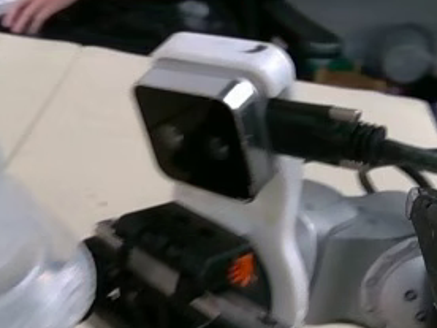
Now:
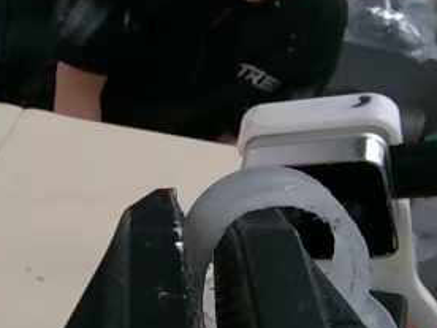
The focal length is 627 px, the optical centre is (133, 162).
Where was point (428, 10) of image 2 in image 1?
out of view
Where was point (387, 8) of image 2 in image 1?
out of view
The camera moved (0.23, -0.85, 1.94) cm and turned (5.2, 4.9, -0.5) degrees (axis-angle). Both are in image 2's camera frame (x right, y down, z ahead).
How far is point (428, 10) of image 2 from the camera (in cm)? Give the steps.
Match in image 1: out of view, so can't triangulate
Depth by eye ≈ 146.1 cm
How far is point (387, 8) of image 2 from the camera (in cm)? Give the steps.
Match in image 1: out of view, so can't triangulate
Depth by eye ≈ 144.0 cm
